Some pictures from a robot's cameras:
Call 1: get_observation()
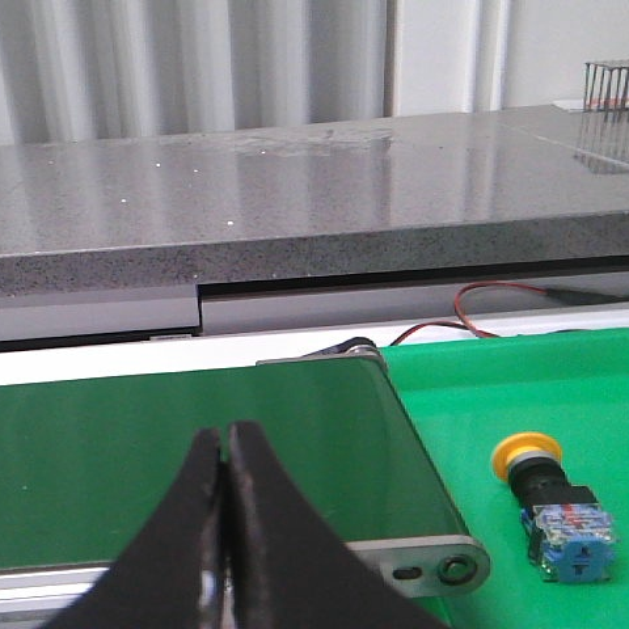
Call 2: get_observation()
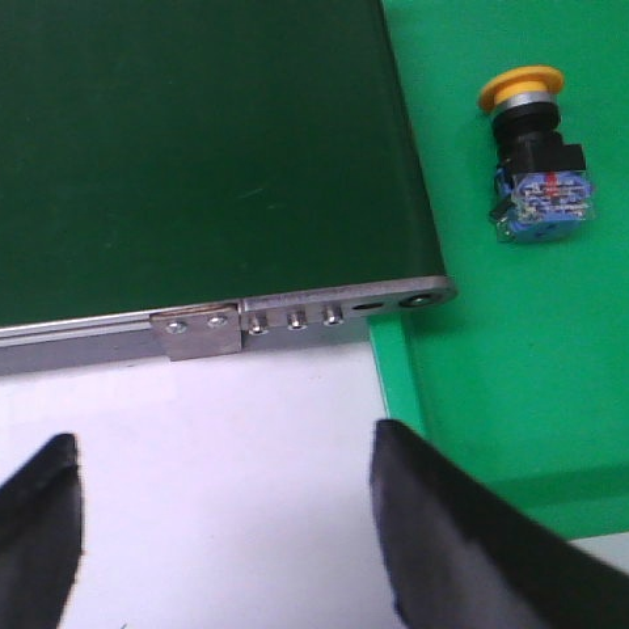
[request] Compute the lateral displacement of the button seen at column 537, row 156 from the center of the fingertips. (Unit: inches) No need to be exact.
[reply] 5 inches right
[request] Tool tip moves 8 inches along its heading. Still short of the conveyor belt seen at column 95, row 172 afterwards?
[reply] no
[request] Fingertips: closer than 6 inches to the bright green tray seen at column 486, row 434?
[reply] no
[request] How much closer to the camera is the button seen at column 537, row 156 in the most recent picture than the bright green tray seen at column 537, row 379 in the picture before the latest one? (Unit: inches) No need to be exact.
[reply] 7 inches
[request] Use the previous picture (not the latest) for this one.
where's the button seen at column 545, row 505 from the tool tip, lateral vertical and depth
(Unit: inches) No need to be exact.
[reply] 6 inches right, 5 inches down, 7 inches forward
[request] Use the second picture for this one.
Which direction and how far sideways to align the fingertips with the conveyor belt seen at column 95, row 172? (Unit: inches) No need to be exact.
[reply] 2 inches left
